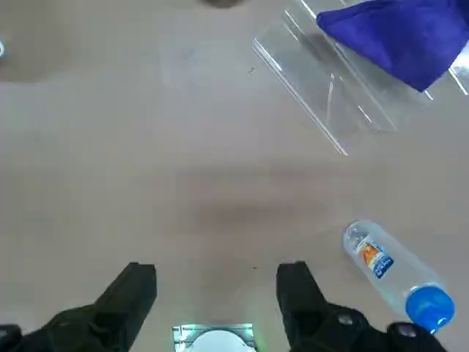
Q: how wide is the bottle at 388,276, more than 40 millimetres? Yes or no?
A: Yes.
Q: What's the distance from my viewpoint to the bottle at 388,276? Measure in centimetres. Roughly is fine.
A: 46 centimetres.
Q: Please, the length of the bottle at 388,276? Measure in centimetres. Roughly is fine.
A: 24 centimetres.
